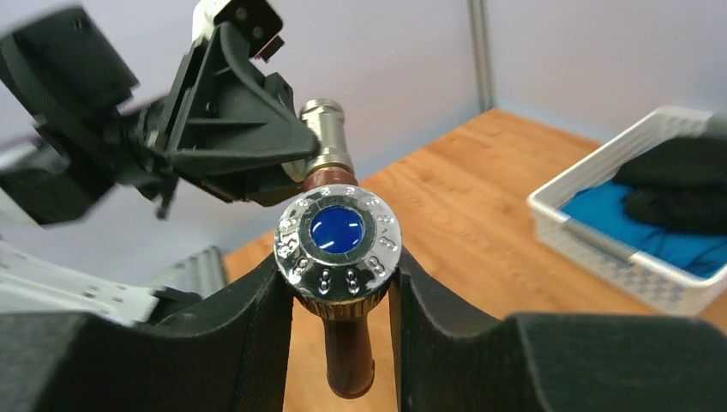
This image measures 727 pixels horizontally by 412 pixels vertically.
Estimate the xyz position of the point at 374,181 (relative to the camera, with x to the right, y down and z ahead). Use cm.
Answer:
(3.0, -4.8, 79.5)

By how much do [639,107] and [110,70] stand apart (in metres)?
0.728

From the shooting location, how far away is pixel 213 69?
223mm

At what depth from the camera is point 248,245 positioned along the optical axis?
0.749m

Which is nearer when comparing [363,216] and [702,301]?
[363,216]

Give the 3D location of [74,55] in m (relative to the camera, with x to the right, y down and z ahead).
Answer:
(-0.180, -0.093, 0.229)

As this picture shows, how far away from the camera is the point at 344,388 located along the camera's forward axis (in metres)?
0.136

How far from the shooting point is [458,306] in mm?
84

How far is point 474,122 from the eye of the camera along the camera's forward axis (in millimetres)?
866

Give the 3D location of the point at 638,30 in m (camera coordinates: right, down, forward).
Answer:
(0.420, -0.262, 0.551)

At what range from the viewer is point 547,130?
2.483ft

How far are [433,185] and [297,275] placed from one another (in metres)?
0.640

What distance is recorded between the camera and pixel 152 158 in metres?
0.253

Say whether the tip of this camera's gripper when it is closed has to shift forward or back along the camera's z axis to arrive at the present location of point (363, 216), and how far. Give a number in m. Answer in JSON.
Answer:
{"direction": "back", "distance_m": 0.036}

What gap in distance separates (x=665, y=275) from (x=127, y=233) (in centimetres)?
81.5

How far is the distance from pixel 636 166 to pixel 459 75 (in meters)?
0.450

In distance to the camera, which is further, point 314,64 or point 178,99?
point 314,64

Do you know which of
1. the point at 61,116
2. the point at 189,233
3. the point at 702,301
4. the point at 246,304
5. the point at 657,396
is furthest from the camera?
the point at 189,233

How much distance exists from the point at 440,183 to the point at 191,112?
1.883 feet

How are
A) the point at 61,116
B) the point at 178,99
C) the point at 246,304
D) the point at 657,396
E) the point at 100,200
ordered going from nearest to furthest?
the point at 657,396
the point at 246,304
the point at 178,99
the point at 61,116
the point at 100,200

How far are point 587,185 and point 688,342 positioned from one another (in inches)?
23.54

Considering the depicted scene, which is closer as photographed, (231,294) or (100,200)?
(231,294)

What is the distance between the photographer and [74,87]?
23.5 centimetres

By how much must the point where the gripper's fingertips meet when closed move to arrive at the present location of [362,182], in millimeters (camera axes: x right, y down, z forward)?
(10, -66, 662)

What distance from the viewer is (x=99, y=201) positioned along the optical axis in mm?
295

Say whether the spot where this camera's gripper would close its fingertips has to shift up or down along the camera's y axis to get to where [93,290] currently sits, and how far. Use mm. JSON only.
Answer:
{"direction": "down", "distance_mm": 79}

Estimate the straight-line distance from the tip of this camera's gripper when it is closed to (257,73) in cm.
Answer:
16.8
